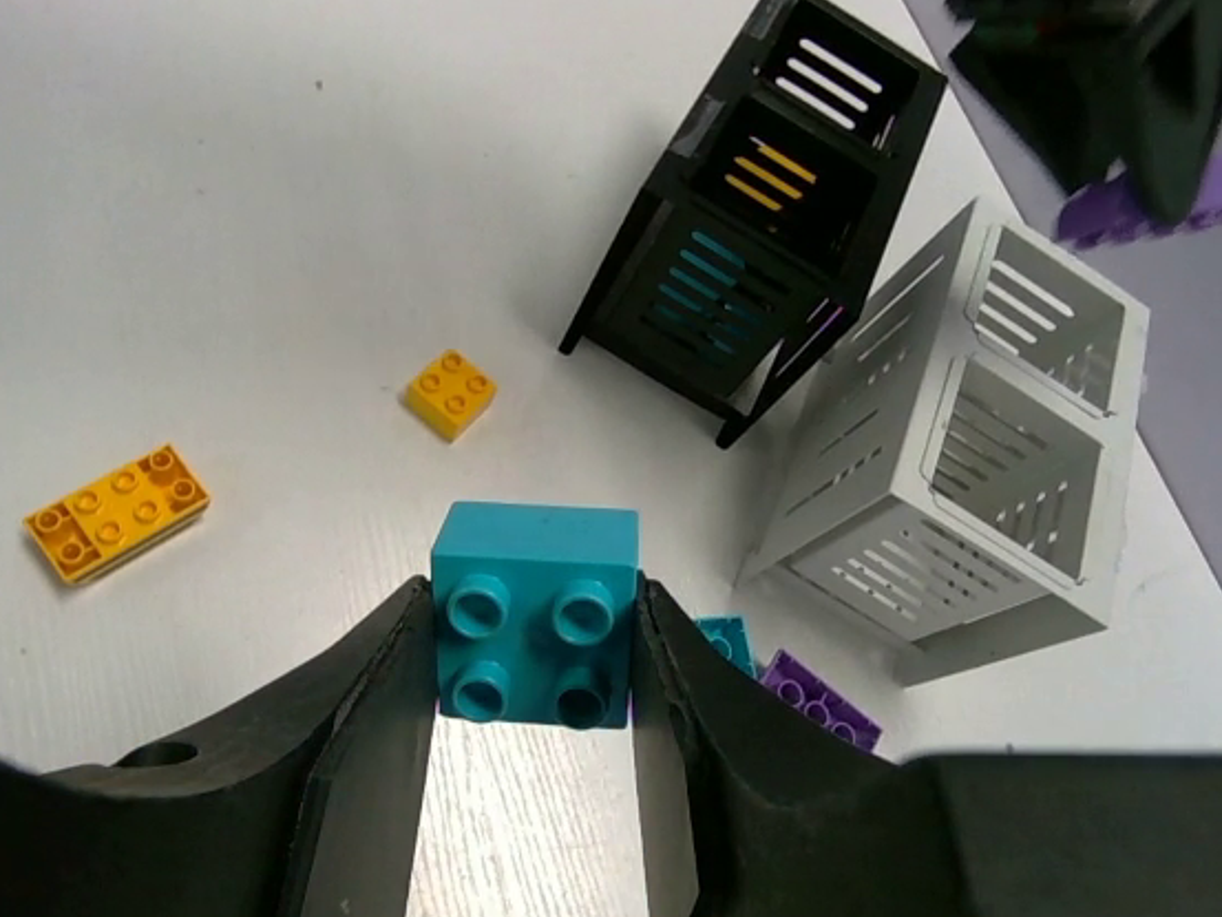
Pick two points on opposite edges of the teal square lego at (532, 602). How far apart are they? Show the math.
Real size ≈ 3.4 cm
Opposite edges: (526, 721), (537, 507)
Apparent size = √((537 − 526)² + (721 − 507)²) = 214 px
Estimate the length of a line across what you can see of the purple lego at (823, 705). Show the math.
Real size ≈ 6.0 cm
Opposite edges: (770, 665), (874, 743)
Apparent size = √((874 − 770)² + (743 − 665)²) = 130 px
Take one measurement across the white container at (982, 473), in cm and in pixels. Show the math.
Real size ≈ 20.6 cm
Opposite edges: (878, 632), (1101, 276)
Apparent size = √((1101 − 878)² + (632 − 276)²) = 420 px
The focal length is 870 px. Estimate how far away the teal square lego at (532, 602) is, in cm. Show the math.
Depth = focal length × real size ÷ apparent size = 870 × 3.4 ÷ 214 = 13.8 cm
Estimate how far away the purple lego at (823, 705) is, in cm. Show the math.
Depth = focal length × real size ÷ apparent size = 870 × 6.0 ÷ 130 = 40.2 cm
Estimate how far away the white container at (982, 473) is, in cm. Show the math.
Depth = focal length × real size ÷ apparent size = 870 × 20.6 ÷ 420 = 42.7 cm
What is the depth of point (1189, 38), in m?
0.251
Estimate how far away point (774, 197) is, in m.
0.442
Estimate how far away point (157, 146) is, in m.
0.445
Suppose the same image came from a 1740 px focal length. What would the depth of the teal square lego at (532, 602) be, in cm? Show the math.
Depth = focal length × real size ÷ apparent size = 1740 × 3.4 ÷ 214 = 27.6 cm
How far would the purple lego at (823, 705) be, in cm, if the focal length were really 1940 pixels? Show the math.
Depth = focal length × real size ÷ apparent size = 1940 × 6.0 ÷ 130 = 89.5 cm
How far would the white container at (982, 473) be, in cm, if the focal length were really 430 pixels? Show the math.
Depth = focal length × real size ÷ apparent size = 430 × 20.6 ÷ 420 = 21.1 cm
